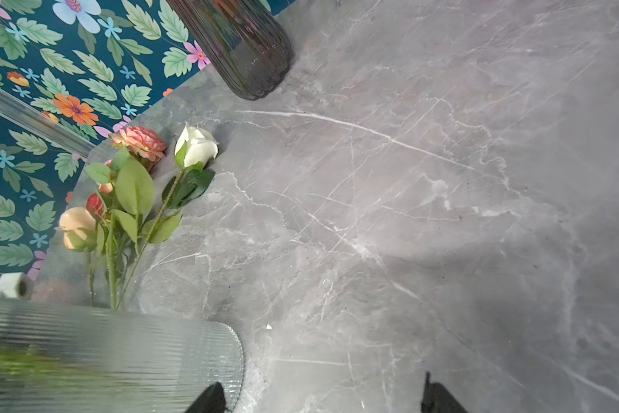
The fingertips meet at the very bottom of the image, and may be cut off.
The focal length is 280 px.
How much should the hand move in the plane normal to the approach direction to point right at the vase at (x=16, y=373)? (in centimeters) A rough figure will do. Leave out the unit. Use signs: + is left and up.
[16, -4]
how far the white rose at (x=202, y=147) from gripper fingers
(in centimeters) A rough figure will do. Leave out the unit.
36
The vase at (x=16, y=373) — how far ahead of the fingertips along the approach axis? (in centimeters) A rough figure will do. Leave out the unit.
4
